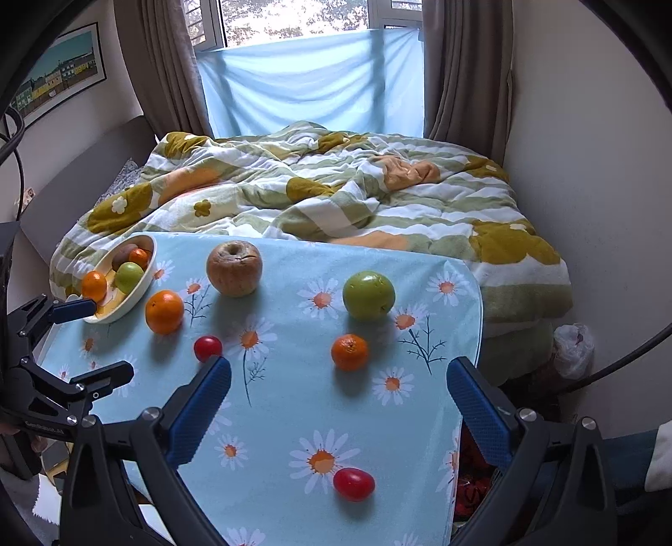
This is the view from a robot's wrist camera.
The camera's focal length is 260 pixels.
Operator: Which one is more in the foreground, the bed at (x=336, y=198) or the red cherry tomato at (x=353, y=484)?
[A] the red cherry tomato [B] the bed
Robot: [A] the red cherry tomato
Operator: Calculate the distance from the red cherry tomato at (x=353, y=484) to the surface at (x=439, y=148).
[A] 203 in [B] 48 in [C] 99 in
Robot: [B] 48 in
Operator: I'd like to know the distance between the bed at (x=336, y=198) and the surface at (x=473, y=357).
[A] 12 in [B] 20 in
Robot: [B] 20 in
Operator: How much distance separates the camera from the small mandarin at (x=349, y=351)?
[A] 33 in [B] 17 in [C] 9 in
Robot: [C] 9 in
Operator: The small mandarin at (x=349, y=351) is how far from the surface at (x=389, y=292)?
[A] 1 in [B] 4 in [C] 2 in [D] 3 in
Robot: [D] 3 in
